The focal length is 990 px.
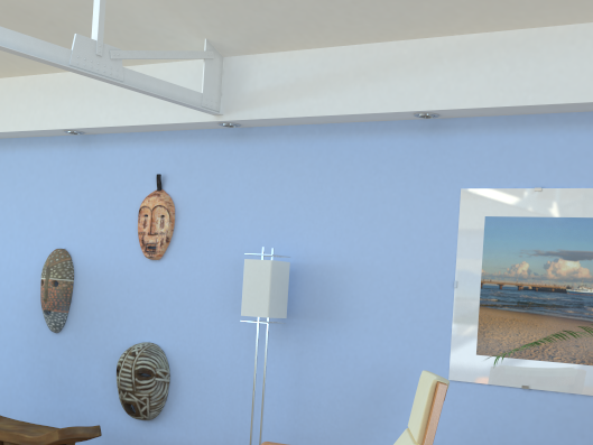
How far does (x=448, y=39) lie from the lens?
15.7 ft

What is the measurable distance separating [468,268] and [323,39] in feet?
4.48

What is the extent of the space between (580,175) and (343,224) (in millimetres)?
1255

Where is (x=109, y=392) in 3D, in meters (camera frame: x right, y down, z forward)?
(-1.14, 1.04, 6.01)

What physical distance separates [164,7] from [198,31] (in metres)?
0.23

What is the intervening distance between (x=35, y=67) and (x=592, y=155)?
3.46 metres

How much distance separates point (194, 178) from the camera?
19.0 feet

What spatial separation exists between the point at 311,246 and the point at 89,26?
1.74m

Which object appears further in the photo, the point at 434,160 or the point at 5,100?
the point at 5,100

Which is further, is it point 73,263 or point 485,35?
point 73,263

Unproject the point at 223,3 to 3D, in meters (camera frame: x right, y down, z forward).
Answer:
(-0.36, -1.09, 5.04)

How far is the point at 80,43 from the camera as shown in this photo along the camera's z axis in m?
4.60

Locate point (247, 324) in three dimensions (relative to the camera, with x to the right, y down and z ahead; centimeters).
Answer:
(-27, 57, 551)

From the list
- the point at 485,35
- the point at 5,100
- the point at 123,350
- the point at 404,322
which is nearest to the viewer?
the point at 485,35

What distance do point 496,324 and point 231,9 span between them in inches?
80.3

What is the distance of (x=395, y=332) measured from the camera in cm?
501

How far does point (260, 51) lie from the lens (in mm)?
5354

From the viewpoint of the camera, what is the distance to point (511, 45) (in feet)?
15.1

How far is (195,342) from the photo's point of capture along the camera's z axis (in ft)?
18.7

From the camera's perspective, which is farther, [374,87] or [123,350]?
[123,350]

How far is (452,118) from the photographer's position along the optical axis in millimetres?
4958

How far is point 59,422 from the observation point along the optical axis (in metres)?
6.21

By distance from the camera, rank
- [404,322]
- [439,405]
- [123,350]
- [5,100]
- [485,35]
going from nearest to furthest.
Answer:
[439,405], [485,35], [404,322], [123,350], [5,100]
